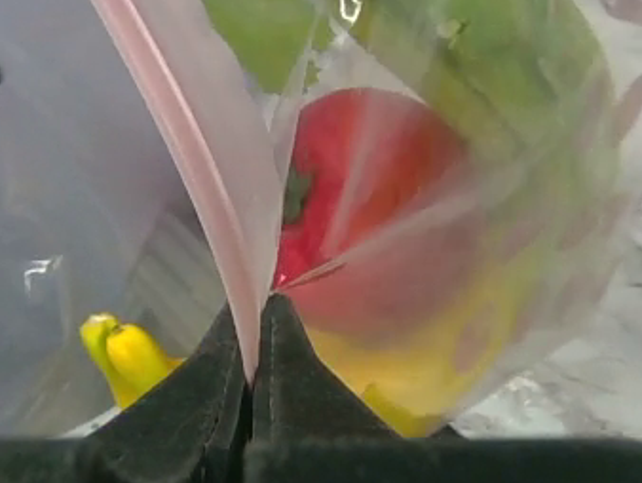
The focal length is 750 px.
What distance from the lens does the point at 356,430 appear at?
0.269ft

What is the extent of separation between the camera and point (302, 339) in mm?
117

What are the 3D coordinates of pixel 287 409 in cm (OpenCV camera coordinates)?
(-0.4, 2.0, 8.8)

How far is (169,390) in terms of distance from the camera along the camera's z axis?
0.095 meters

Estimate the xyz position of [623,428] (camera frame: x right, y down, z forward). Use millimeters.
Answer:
(174, 107, 437)

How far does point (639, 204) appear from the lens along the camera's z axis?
452 mm

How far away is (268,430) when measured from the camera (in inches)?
3.24

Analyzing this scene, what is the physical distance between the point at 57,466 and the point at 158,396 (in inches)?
2.38

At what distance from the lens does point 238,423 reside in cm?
8.8

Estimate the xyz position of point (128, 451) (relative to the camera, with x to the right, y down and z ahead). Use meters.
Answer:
(-0.019, 0.021, 0.075)

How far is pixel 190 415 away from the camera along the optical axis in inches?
3.41

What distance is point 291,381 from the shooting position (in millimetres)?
98

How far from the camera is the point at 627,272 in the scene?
1.479 feet
